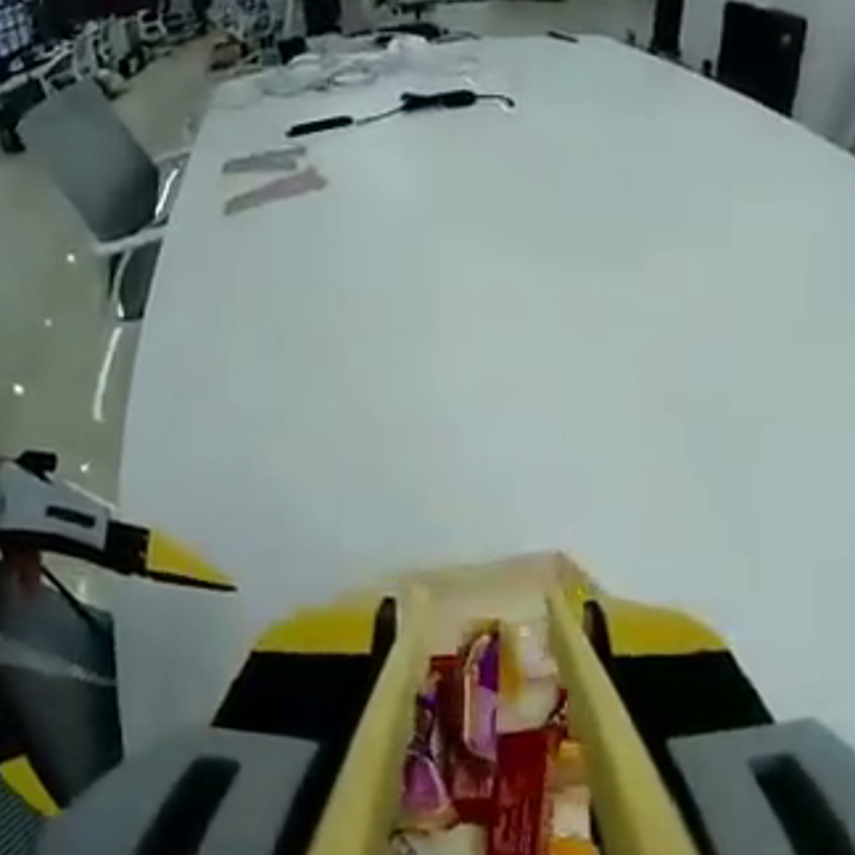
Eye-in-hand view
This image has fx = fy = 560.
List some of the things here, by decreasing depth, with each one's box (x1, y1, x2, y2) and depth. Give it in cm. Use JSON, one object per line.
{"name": "black chair", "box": [715, 0, 808, 116], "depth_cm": 209.1}
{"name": "gray office chair", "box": [18, 82, 187, 322], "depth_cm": 98.8}
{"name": "purple candy packet", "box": [462, 628, 501, 763], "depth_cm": 25.3}
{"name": "purple candy packet", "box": [401, 673, 454, 829], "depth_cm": 20.2}

